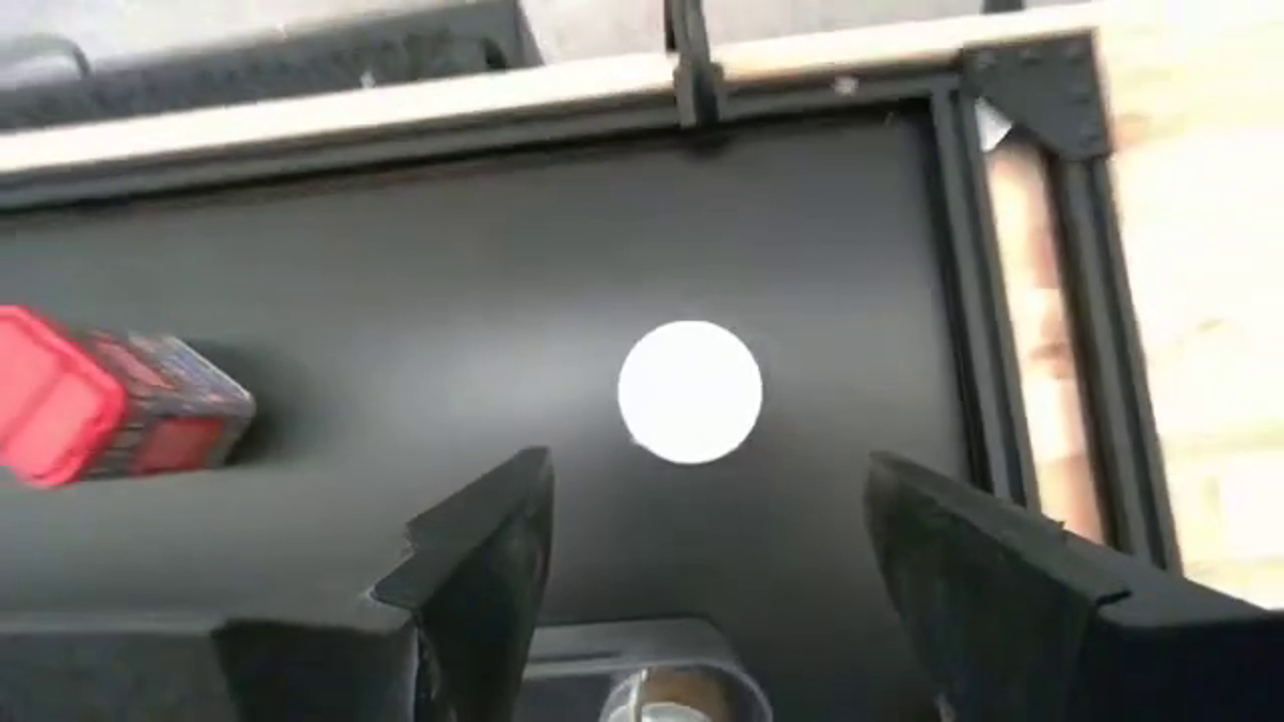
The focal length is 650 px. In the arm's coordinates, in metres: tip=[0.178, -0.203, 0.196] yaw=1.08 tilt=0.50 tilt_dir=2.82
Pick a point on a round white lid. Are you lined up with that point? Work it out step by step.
Round white lid: pixel (691, 392)
Going straight down, the gripper lands at: (711, 461)
Offset right in the image ≈ -0.006 m
Offset up in the image ≈ 0.023 m
Image right, in the arm's axes = (cos(yaw), sin(yaw)) = (cos(1.08), sin(1.08)) = (0.471, 0.882)
Image up, in the arm's axes = (-sin(yaw), cos(yaw)) = (-0.882, 0.471)
Move = offset right × image right + offset up × image up = -0.006 × (0.471, 0.882) + 0.023 × (-0.882, 0.471) = (-0.023, 0.006) m
Goal = tip + move = (0.178, -0.203) + (-0.023, 0.006) = (0.155, -0.197) m
Distance to move = √((-0.023)² + 0.006²) = 0.024 m
Lined up (within 0.02 m)? 0.024 ≥ 0.02, so no
